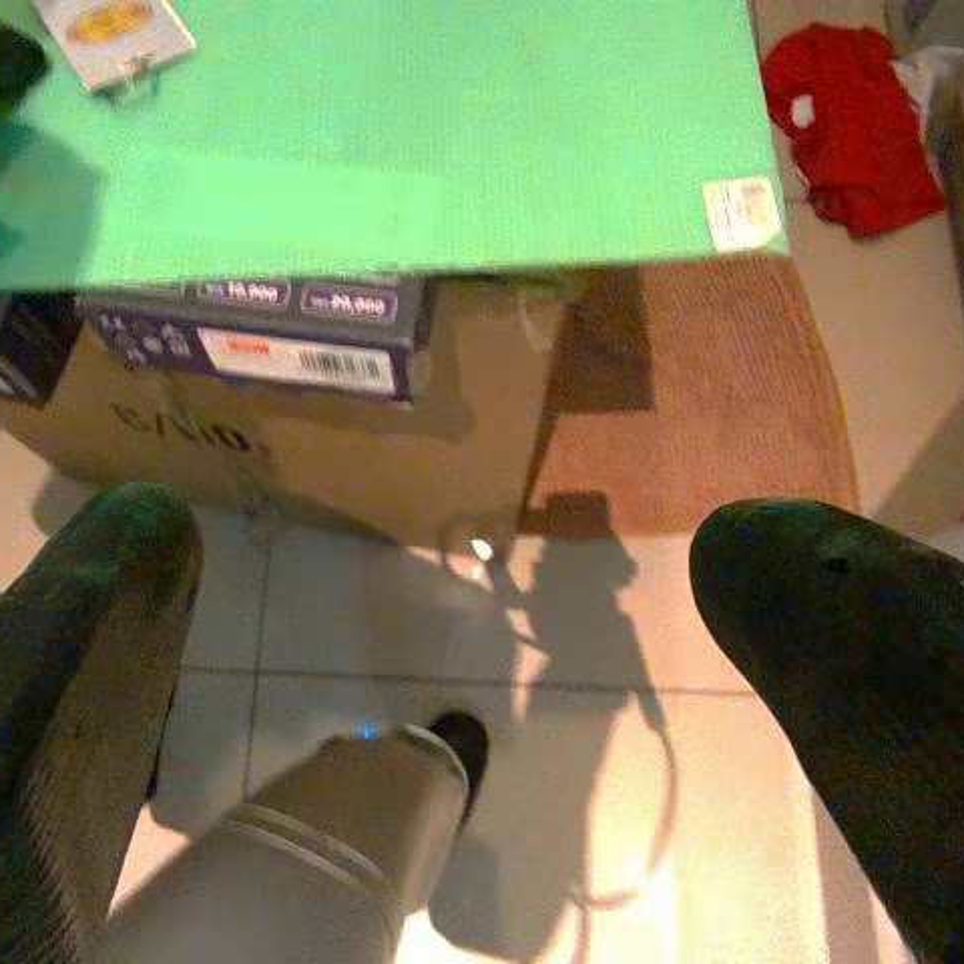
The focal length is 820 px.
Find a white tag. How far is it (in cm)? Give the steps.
Position in the image: (744, 211)
Edges: (710, 219), (775, 208)
Size in pixels = √((775 - 710)² + (219 - 208)²) = 66 px
Real size ≈ 2.4 cm
Depth = focal length × real size / size in pixels = 820 × 2.4 / 66 = 29.8 cm
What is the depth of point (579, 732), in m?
0.723
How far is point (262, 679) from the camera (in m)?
0.773
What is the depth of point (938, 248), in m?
0.841
